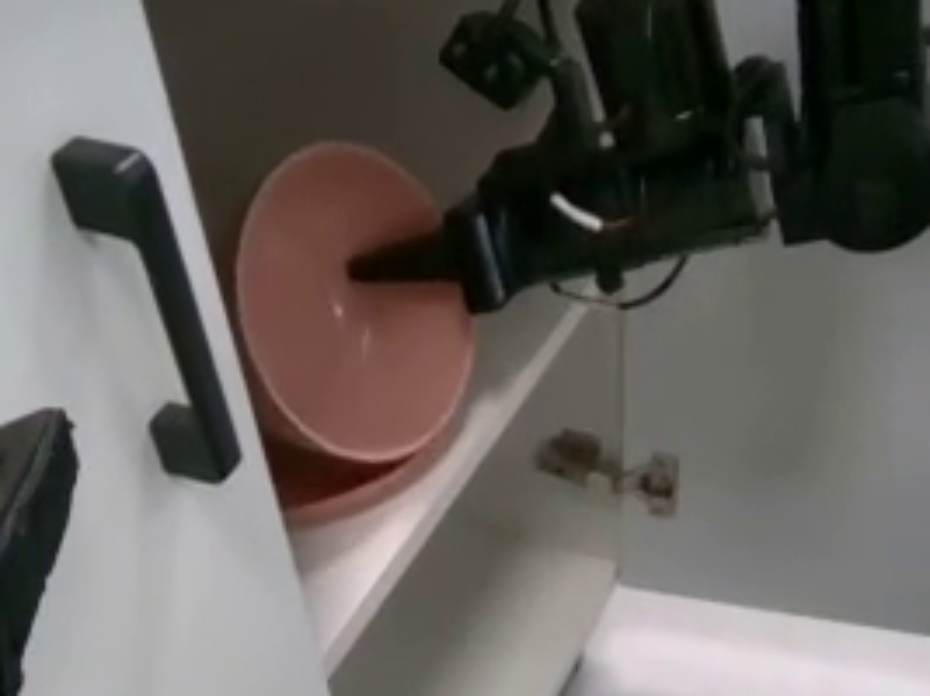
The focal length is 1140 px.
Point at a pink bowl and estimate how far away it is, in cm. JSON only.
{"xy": [357, 346], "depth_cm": 54.7}
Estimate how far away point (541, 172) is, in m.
0.50
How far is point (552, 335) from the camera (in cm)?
64.1
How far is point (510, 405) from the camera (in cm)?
60.6
